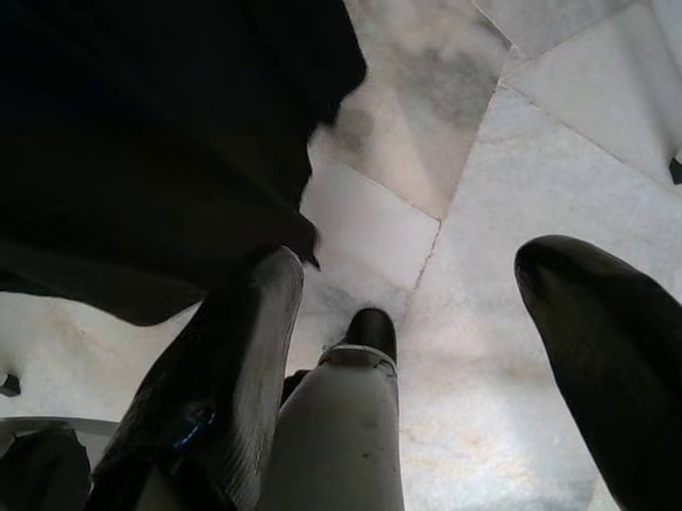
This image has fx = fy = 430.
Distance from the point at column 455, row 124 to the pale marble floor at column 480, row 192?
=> It's about 4.0 in.
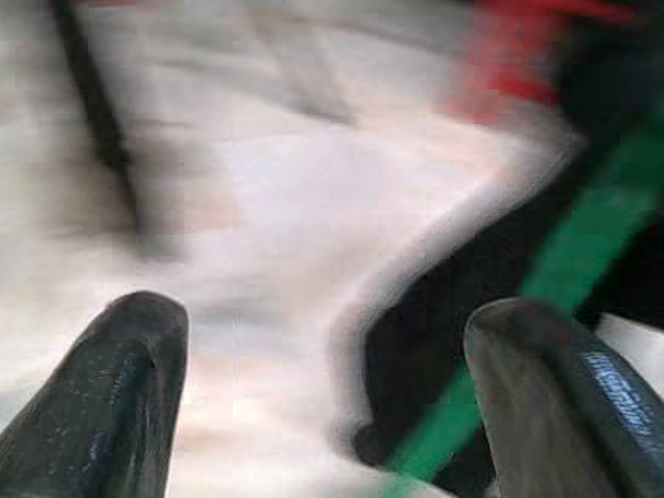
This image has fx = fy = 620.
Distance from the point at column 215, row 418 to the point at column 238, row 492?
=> It's about 4.4 in.
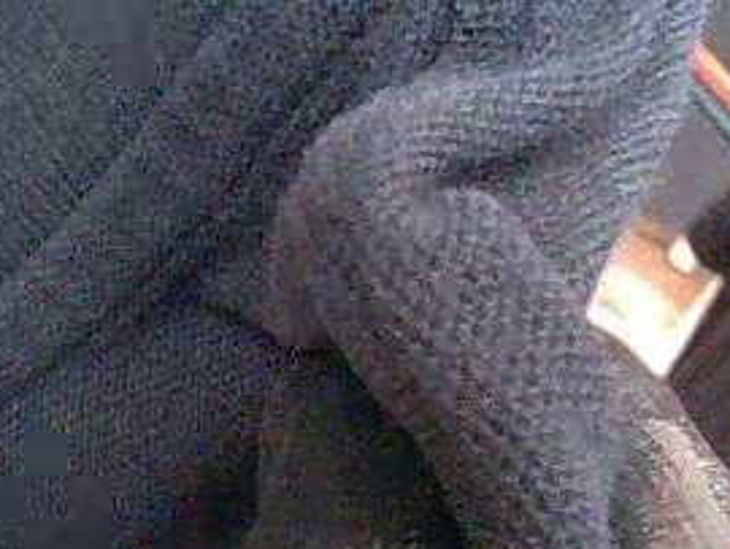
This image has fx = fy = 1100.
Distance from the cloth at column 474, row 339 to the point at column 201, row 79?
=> It's about 1.2 in.
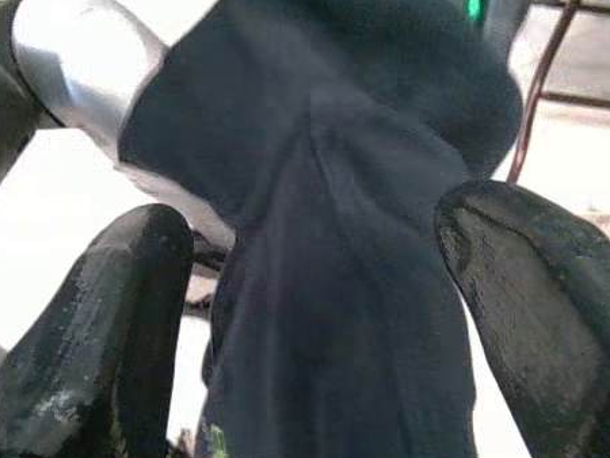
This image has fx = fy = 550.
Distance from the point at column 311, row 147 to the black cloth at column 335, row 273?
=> It's about 1.3 in.
